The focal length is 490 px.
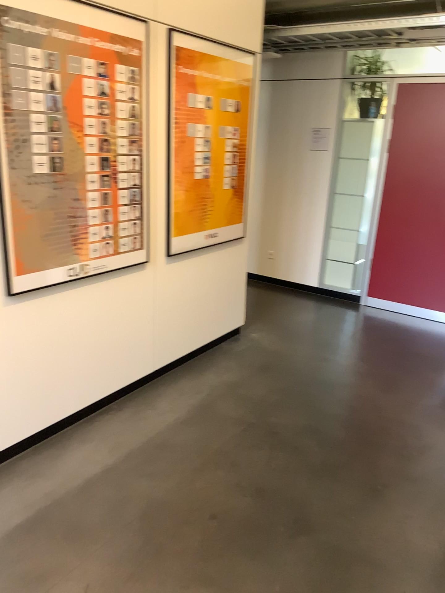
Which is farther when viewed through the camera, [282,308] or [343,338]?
[282,308]

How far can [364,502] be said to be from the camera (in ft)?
7.44

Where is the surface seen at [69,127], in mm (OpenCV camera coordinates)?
(-714, -764, 2320)

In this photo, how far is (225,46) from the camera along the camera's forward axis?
323cm

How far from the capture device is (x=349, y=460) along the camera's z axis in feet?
8.43

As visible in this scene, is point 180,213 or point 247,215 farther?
point 247,215

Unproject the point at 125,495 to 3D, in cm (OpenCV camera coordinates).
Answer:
(-44, 93, 224)

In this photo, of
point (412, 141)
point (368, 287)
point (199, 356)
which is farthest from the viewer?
point (368, 287)

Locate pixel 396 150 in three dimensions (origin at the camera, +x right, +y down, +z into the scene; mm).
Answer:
(1610, -1286, 4551)

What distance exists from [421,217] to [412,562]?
329 centimetres

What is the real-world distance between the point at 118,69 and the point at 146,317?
1.44 m

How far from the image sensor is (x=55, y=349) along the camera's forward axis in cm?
257

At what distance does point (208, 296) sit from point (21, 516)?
2.01m

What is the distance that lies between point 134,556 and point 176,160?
7.10 feet

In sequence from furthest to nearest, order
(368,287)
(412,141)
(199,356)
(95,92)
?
(368,287) > (412,141) > (199,356) > (95,92)

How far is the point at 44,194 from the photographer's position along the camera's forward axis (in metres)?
2.28

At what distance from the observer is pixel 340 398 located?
320 centimetres

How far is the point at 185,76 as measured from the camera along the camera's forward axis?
295 cm

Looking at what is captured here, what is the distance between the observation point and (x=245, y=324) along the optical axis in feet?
14.3

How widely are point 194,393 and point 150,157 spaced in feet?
4.87

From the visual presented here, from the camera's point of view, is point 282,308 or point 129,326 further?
point 282,308

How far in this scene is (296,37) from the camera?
144 inches

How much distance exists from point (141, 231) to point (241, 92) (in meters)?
1.33
